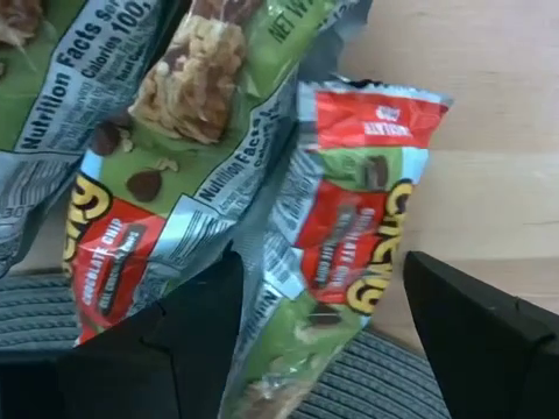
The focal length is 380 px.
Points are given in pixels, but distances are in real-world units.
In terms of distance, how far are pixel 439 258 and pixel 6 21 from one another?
4.36 inches

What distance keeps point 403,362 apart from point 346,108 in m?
0.090

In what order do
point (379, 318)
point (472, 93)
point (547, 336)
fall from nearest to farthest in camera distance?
point (547, 336)
point (472, 93)
point (379, 318)

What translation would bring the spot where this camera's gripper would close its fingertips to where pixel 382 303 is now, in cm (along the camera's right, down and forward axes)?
(1.6, 1.1, 0.5)

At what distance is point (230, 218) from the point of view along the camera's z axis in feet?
0.307

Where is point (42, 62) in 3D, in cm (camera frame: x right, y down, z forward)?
(-4.3, -2.7, 7.1)

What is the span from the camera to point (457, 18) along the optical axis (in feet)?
0.267

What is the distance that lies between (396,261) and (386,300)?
0.014 metres

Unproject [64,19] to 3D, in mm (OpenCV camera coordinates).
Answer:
(-38, -34, 68)

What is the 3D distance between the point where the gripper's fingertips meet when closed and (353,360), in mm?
35

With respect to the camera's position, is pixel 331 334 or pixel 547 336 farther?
pixel 331 334

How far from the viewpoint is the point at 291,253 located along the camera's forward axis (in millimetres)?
85

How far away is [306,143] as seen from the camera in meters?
0.072

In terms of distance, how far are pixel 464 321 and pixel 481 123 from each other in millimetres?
47

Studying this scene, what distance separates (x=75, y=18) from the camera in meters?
0.068

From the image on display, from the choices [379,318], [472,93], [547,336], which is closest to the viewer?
[547,336]

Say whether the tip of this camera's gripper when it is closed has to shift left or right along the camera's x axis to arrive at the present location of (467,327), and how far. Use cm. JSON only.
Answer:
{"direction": "right", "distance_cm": 2.3}

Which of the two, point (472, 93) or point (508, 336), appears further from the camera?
point (472, 93)

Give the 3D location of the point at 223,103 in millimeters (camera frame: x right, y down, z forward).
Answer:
(-11, -20, 73)

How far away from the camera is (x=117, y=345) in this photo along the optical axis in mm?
59

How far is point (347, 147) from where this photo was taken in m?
0.072

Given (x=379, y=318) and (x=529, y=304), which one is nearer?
(x=529, y=304)

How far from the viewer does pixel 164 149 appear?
0.081 meters

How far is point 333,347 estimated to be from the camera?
9.4cm

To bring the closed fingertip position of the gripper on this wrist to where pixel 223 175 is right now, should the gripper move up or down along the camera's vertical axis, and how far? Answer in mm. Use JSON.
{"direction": "up", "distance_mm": 25}

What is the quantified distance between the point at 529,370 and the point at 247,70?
0.229 feet

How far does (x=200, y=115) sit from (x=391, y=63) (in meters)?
0.046
